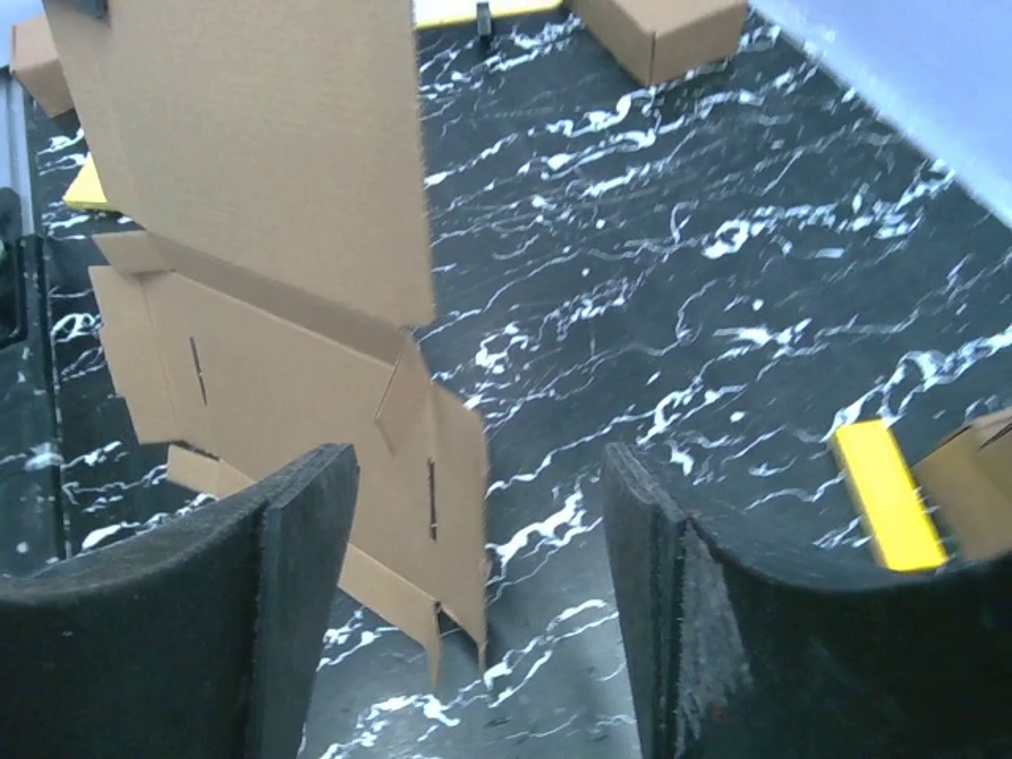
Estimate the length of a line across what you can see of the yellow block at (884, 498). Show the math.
True size: about 3.4 cm
Edge pixels: (860, 508), (914, 486)
Size in pixels = sqrt((914 - 860)^2 + (508 - 486)^2) = 58 px
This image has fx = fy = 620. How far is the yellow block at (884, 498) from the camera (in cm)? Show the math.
Depth = focal length * true size / size in pixels = 620 * 3.4 / 58 = 36.3 cm
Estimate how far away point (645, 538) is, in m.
0.11
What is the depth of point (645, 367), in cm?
42.9
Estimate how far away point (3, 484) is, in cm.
45.3
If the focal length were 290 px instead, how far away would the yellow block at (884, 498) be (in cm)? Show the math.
Depth = focal length * true size / size in pixels = 290 * 3.4 / 58 = 17.0 cm
